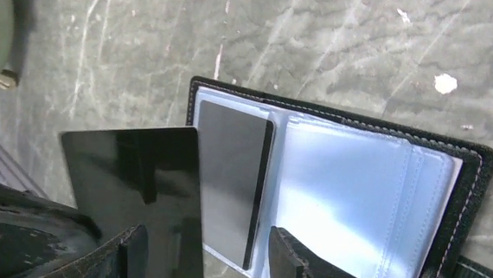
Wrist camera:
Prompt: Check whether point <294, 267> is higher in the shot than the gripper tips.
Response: no

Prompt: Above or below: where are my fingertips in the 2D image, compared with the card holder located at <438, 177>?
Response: below

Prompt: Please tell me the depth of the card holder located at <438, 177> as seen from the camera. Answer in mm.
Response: 136

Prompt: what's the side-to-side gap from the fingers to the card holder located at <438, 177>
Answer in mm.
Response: right by 85

